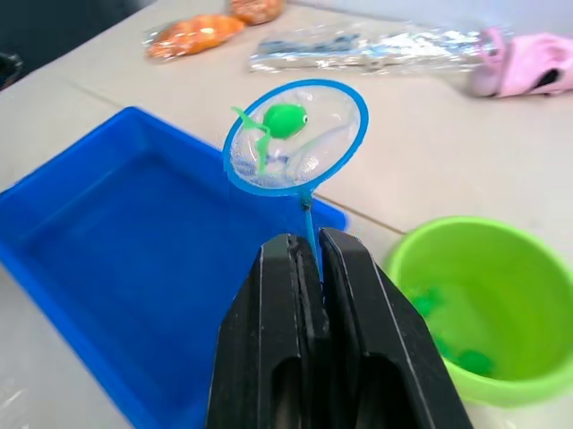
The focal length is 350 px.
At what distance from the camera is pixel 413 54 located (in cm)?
49.2

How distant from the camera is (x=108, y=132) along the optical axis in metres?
0.381

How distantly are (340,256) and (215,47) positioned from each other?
2.047 feet

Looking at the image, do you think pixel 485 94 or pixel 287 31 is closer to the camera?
pixel 485 94

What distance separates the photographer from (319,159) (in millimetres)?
171

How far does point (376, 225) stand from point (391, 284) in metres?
0.269

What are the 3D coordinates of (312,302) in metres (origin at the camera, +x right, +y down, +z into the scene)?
(0.005, 0.017, 0.066)

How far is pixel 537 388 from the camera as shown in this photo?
0.538ft

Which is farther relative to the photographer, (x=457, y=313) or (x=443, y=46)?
(x=443, y=46)

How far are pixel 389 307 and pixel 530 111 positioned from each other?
45.1 centimetres

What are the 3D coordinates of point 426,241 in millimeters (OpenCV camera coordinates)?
(92, 20, 230)

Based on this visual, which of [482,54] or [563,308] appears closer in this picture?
[563,308]

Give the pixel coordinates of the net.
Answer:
(295, 136)

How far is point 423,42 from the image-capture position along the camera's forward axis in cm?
50.7

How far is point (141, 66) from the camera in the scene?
1.909 feet

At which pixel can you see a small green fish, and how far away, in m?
(285, 119), 0.186 m

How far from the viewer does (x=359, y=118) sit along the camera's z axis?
0.564ft

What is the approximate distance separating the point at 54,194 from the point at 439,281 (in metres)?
0.380

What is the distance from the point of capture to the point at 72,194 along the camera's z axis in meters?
0.381
